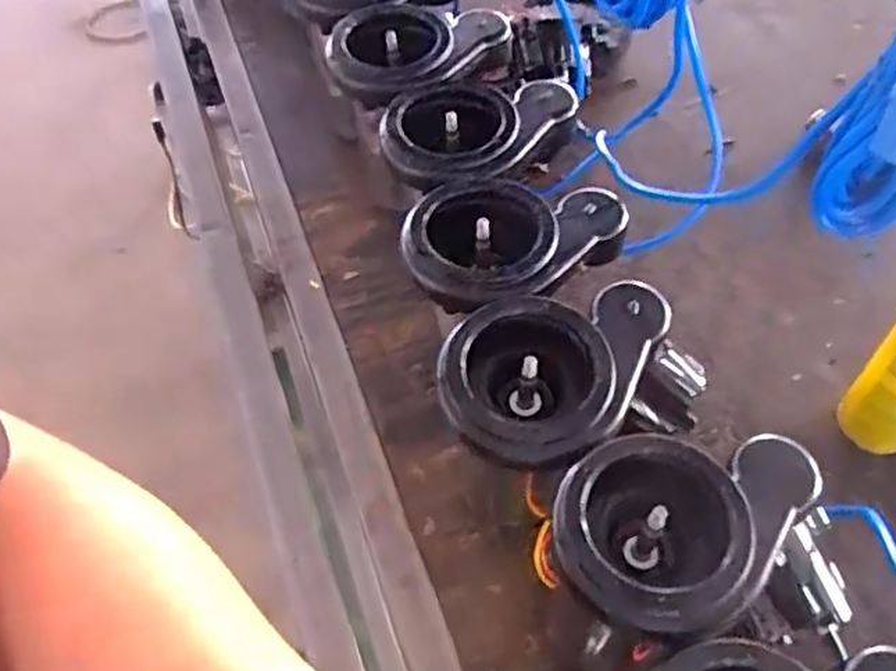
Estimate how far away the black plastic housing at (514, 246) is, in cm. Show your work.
Endpoints: (403, 261), (626, 209)
Physical size: about 17.8 cm
Size in the image = sqrt((626 - 403)^2 + (261 - 209)^2) = 229 px
Focal length: about 790 px
Depth = focal length * physical size / size in the image = 790 * 17.8 / 229 = 61.4 cm
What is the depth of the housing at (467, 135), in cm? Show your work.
Endpoints: (379, 140), (578, 109)
Physical size: about 17.1 cm
Size in the image = sqrt((578 - 379)^2 + (140 - 109)^2) = 201 px
Depth = focal length * physical size / size in the image = 790 * 17.1 / 201 = 67.2 cm
